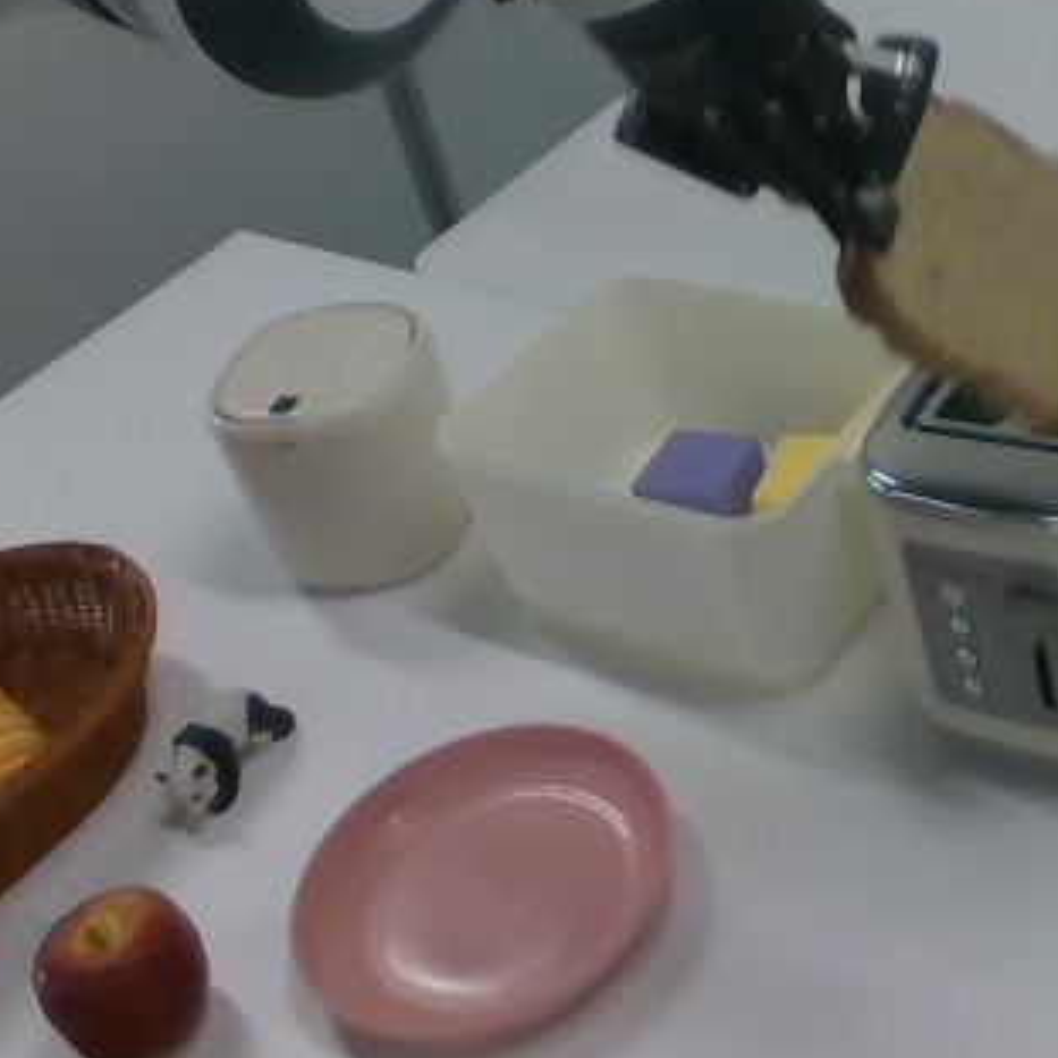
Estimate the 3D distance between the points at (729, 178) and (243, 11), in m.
0.265
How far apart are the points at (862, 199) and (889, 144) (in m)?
0.048
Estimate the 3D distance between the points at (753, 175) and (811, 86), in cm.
5.8
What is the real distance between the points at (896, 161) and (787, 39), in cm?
7.6
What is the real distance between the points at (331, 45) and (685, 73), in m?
0.155
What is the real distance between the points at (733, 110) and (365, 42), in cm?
19.9
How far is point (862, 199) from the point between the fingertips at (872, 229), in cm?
3.3
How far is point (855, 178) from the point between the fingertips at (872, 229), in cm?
4.8
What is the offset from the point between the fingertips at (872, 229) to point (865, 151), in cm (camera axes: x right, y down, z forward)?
-0.5, -2.6, -5.2
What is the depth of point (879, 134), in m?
0.724
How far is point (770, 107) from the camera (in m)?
0.712
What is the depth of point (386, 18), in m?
0.555
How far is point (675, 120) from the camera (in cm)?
75.9
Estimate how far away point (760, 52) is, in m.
0.678
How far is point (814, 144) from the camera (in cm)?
73.0
